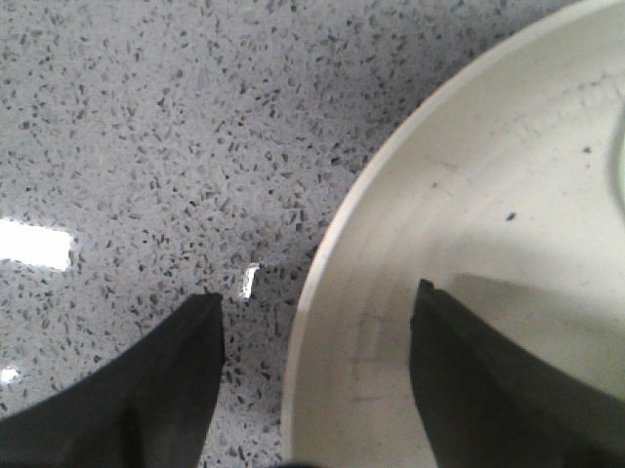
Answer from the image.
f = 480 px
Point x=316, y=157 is 0 millimetres above the counter.
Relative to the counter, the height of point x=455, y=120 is 17 millimetres.
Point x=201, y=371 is 43 millimetres above the counter.
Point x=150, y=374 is 64 millimetres above the counter.
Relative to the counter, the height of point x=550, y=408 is 61 millimetres.
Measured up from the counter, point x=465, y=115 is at 16 millimetres.
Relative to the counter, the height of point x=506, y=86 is 17 millimetres.
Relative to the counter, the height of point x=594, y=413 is 61 millimetres.
